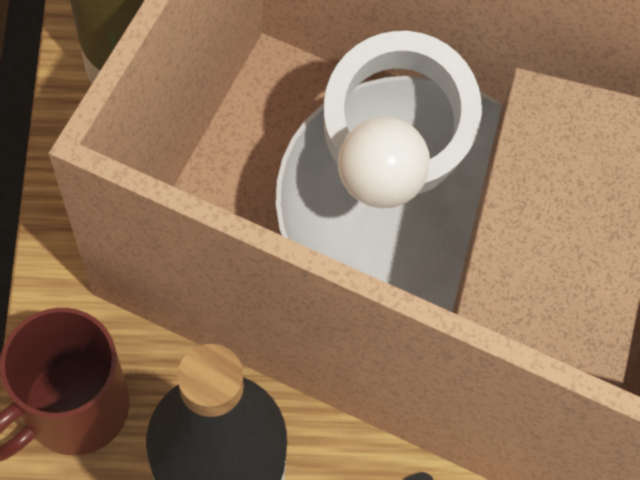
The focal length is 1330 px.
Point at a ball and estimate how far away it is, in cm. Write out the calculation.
Pixel: (383, 162)
Edges: (363, 203), (404, 122)
Apparent size = √((404 - 363)² + (203 - 122)²) = 91 px
Physical size ≈ 5.5 cm
Depth = focal length × physical size / apparent size = 1330 × 5.5 / 91 = 80.4 cm
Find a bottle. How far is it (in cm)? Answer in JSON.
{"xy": [216, 424], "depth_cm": 63.3}
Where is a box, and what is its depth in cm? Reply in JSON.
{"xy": [559, 225], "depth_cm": 79.3}
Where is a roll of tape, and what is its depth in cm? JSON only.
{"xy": [418, 59], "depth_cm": 87.7}
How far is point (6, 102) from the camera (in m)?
1.713
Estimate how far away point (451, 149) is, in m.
0.853
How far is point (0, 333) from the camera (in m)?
1.589
